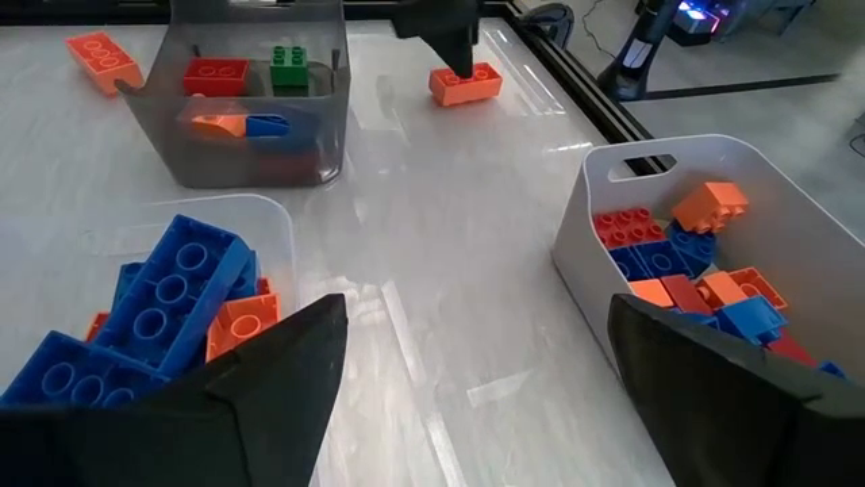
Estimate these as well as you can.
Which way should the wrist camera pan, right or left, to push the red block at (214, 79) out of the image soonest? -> Right.
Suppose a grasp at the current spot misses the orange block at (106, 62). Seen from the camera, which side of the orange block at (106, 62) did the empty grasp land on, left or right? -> Right.
